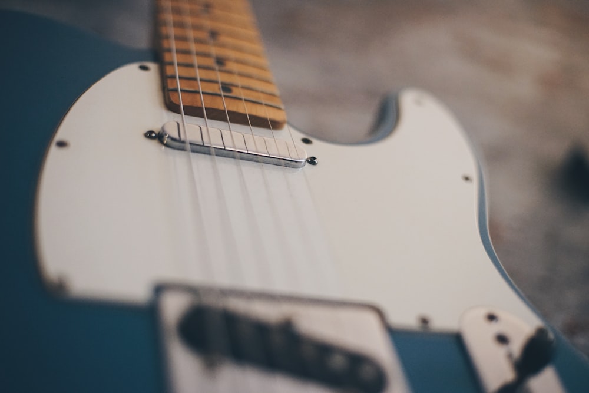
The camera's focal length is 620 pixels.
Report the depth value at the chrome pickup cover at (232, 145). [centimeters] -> 27cm
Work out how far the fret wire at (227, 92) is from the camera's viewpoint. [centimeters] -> 31cm
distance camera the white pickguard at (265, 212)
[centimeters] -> 25cm
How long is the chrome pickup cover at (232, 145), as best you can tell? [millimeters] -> 66mm
